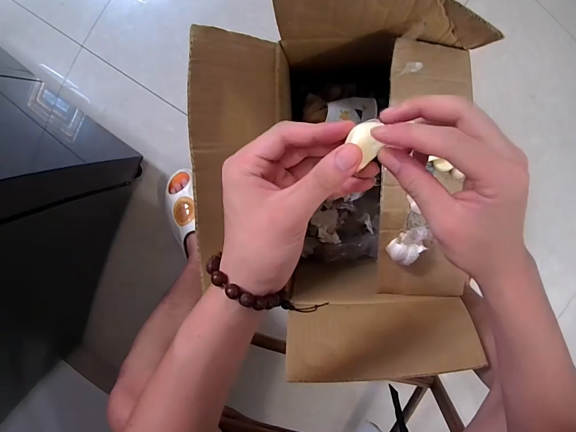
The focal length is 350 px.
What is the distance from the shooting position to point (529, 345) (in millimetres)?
210

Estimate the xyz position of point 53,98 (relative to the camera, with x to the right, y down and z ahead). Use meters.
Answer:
(-0.694, -0.327, 0.810)

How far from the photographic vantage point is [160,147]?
79.3cm

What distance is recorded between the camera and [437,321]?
449mm

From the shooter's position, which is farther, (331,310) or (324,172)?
(331,310)

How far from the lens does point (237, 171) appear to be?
238 mm

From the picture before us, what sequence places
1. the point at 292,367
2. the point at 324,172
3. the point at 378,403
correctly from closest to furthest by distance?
the point at 324,172 → the point at 292,367 → the point at 378,403

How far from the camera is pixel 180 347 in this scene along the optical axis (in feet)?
0.802

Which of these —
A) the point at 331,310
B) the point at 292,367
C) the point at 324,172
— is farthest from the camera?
the point at 331,310

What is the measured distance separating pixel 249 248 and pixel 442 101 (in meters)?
0.154

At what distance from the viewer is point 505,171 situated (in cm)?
17.1

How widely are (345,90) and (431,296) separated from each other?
0.377 meters

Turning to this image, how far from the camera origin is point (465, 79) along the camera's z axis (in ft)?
1.372

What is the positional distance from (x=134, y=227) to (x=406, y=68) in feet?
2.355

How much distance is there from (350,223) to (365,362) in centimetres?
33.4

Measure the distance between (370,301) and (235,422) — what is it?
273 millimetres

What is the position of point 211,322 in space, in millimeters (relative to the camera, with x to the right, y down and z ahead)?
(-56, 74, 238)

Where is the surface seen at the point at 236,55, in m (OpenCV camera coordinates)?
(-0.067, -0.190, 0.388)

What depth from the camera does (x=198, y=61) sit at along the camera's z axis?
0.351 meters

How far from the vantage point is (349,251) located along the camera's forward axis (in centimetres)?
62.8

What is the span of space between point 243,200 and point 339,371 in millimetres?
270

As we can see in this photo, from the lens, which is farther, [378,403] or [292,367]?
[378,403]
